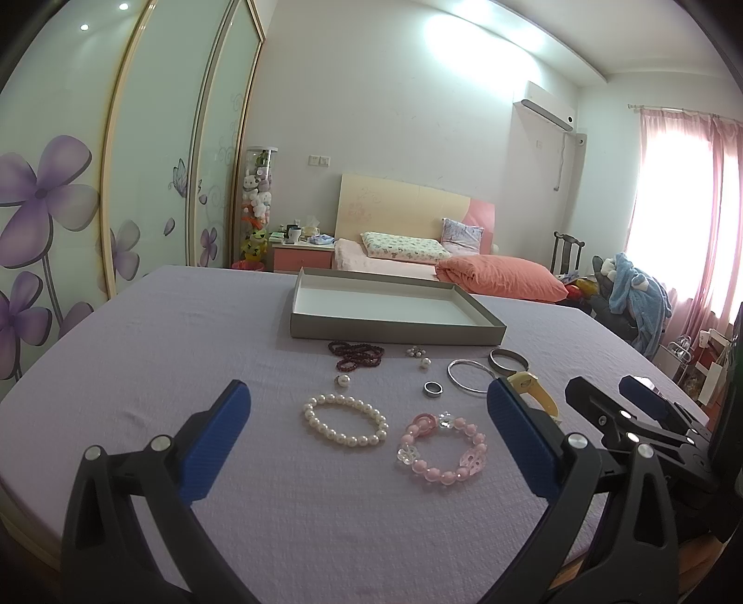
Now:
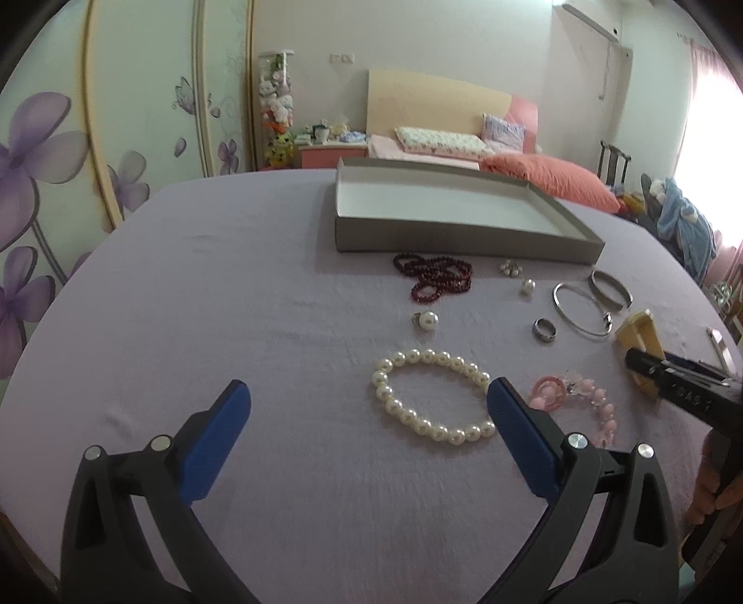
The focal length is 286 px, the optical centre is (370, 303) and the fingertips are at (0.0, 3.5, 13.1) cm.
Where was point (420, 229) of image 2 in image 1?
[350, 324]
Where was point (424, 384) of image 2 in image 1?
[336, 414]
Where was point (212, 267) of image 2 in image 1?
[203, 338]
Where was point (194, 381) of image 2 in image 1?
[188, 402]
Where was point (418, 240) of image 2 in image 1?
[348, 332]
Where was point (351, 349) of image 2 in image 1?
[293, 393]
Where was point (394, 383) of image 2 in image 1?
[316, 412]
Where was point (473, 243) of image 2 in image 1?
[390, 334]
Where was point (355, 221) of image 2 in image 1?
[305, 317]
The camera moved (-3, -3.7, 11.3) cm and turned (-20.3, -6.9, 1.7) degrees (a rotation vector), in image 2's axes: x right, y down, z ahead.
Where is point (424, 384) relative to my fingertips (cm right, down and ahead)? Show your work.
In image 1: (336, 414)
Lens distortion: too large to triangulate
Depth by eye ≈ 16.3 cm
Right of the camera ≈ 3.2 cm
Down from the camera ≈ 4.8 cm
From the fingertips = (right, down, depth) - fingertips = (3.2, 4.8, 16.3) - (0.0, 3.5, 13.1) = (3.2, 1.3, 3.2) cm
Between the fingers? no
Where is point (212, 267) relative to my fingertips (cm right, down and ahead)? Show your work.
In image 1: (203, 338)
Lens distortion: too large to triangulate
Depth by eye ≈ 23.1 cm
Right of the camera ≈ -14.4 cm
Down from the camera ≈ -3.2 cm
From the fingertips = (right, down, depth) - fingertips = (-14.4, -3.2, 23.1) - (0.0, 3.5, 13.1) = (-14.4, -6.7, 10.0) cm
Between the fingers? no
